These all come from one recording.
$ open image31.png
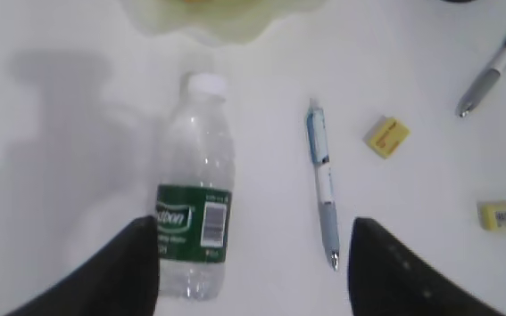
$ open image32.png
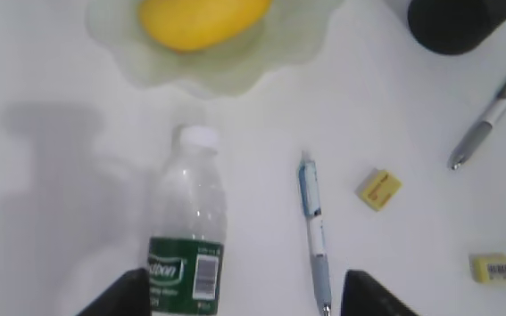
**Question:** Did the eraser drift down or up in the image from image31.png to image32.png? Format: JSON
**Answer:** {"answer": "down"}

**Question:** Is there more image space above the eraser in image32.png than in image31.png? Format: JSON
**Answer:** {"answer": "yes"}

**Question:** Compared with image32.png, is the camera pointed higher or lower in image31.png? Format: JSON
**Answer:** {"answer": "lower"}

